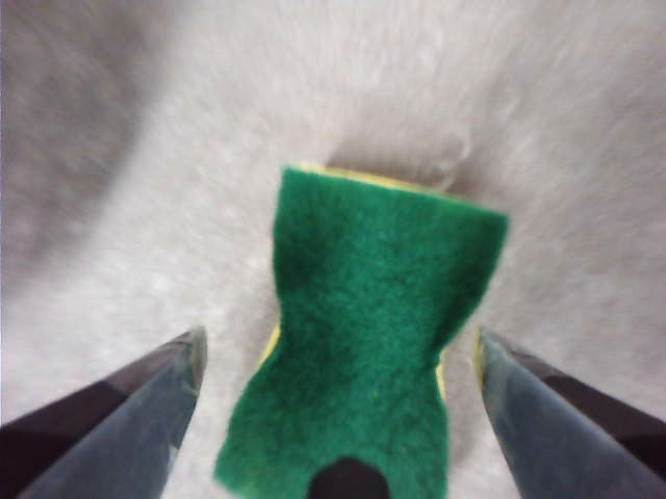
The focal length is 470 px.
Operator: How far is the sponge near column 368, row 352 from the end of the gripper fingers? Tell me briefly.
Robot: 0.01 m from the fingertips.
